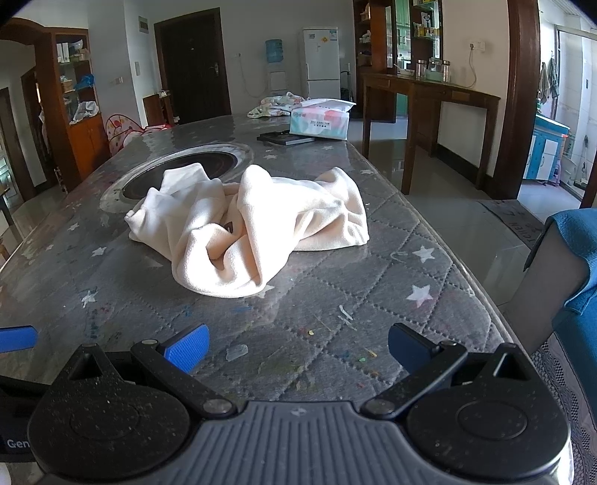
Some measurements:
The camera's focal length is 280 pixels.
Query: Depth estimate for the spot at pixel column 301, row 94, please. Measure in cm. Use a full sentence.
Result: The range from the camera to the spot at pixel column 301, row 94 is 366.2 centimeters.
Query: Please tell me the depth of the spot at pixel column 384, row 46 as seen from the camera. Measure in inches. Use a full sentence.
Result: The spot at pixel column 384, row 46 lies at roughly 113.6 inches from the camera.
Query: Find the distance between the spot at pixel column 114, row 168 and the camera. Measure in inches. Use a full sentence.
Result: Measured from the camera, the spot at pixel column 114, row 168 is 23.2 inches away.
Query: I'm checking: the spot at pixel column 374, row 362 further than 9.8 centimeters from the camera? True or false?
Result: true
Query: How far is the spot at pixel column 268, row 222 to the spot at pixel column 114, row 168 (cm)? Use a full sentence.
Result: The direct distance between the spot at pixel column 268, row 222 and the spot at pixel column 114, row 168 works out to 62.9 centimeters.
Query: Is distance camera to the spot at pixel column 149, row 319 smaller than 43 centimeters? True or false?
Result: true
